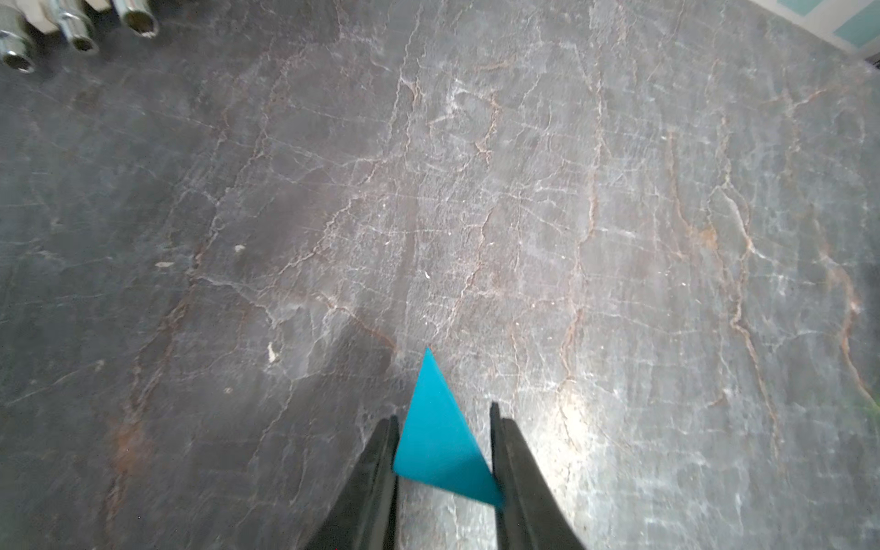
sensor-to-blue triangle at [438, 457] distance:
7.9 centimetres
